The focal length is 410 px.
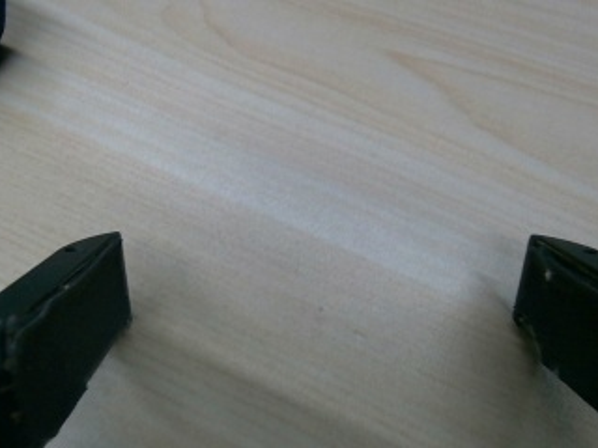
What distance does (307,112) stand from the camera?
0.12m

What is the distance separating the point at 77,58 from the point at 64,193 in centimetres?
5.1

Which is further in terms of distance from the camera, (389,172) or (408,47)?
(408,47)

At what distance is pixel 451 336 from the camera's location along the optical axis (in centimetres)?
9.7

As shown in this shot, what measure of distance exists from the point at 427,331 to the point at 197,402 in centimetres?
5.6

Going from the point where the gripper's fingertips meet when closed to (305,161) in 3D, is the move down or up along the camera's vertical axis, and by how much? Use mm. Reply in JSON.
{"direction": "up", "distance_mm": 24}

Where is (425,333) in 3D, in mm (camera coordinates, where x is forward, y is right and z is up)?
(98, 30, -26)

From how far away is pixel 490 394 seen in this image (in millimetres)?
92

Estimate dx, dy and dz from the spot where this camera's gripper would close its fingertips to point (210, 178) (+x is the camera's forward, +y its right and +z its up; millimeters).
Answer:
(1, -30, 19)

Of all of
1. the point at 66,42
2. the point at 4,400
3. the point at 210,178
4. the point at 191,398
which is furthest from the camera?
the point at 66,42

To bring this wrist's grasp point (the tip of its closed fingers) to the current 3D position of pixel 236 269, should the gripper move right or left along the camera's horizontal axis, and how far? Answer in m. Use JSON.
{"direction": "left", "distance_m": 0.021}

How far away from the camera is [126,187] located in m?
0.11

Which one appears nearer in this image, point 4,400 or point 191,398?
point 4,400

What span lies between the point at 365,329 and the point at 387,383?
0.042 ft

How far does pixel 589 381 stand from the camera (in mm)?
70

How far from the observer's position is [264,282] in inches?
4.00

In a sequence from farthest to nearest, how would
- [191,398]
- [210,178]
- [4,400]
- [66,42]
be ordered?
[66,42], [210,178], [191,398], [4,400]

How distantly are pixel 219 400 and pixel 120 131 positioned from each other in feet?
0.27

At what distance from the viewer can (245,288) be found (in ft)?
0.33

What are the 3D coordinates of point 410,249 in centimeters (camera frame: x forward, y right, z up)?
(10.6, 2.9, -0.7)

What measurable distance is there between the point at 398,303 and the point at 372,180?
3.5 cm

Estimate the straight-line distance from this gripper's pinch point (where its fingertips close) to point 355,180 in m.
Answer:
0.02

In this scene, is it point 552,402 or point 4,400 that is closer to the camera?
point 4,400

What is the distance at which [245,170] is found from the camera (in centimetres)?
11.5

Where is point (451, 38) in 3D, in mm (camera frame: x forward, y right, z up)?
(139, 52, 63)

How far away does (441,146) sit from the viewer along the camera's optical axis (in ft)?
0.39

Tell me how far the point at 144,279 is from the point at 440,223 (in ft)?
0.26
